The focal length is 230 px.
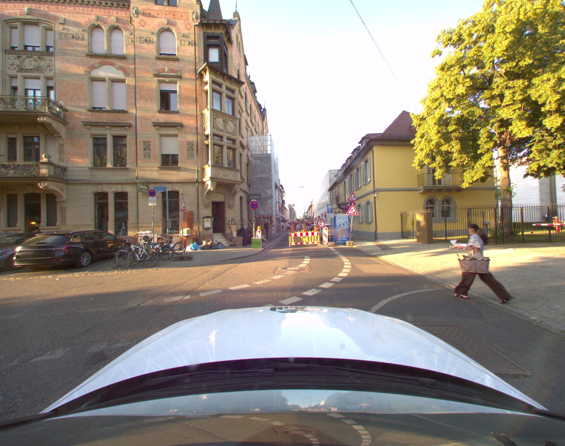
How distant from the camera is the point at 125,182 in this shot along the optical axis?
14.9m

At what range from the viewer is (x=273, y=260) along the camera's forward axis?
9.52 m

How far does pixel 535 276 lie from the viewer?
5758 millimetres

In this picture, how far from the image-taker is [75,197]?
48.0 ft

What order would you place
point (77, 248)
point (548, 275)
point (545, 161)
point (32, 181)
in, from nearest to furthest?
point (548, 275), point (77, 248), point (545, 161), point (32, 181)

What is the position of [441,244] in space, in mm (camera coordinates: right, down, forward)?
(9338, 1236, 13123)

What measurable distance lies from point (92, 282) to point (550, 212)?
69.1ft

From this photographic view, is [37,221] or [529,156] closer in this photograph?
[529,156]

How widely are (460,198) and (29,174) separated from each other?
30.3m

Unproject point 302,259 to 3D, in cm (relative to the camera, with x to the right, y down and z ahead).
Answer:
(86, 155, 967)

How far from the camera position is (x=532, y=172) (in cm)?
1467

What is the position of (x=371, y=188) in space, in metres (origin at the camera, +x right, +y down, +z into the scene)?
(7.67, -2.92, 19.14)

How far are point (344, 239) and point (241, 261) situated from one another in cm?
959

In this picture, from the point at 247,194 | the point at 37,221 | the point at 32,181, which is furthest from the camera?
the point at 247,194

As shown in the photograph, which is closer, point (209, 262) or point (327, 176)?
point (209, 262)

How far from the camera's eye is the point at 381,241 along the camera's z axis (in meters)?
16.4

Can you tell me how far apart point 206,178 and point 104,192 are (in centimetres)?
674

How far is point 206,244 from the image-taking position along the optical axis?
14.5 metres

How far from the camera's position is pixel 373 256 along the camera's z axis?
10635mm

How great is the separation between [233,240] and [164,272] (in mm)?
8835

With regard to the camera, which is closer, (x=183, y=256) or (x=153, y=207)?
(x=183, y=256)

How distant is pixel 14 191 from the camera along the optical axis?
14.3 metres

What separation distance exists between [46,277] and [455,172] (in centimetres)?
2568
